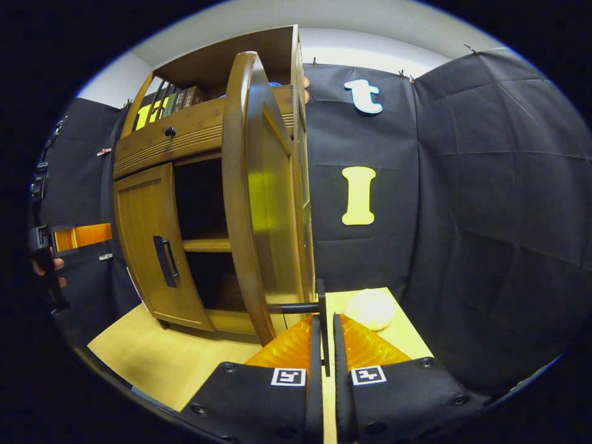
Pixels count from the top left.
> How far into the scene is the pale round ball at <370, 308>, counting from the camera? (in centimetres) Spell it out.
Fifty-five centimetres.
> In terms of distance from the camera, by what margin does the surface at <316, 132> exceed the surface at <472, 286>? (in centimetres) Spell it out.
Thirty-four centimetres.
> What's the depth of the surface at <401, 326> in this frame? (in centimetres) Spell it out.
Fifty-one centimetres.
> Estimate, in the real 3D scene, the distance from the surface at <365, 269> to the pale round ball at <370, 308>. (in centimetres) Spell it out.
Fifty-seven centimetres.
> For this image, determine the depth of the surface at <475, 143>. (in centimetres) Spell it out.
Fifty-two centimetres.
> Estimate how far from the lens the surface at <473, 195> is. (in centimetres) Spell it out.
Fifty-eight centimetres.
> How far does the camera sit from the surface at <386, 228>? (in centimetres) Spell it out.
One hundred four centimetres.
